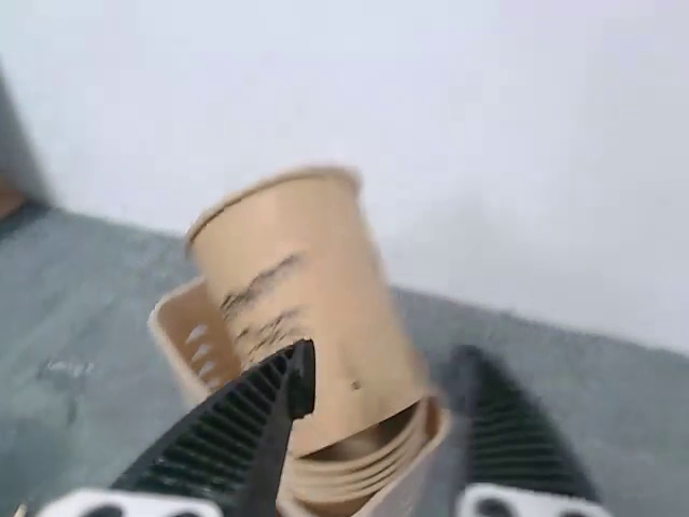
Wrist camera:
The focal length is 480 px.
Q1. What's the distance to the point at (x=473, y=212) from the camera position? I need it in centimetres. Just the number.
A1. 42.1

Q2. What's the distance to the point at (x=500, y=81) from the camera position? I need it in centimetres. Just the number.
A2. 34.2

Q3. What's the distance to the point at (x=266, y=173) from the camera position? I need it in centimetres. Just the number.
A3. 46.1

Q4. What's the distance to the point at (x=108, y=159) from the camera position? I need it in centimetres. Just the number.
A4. 51.5

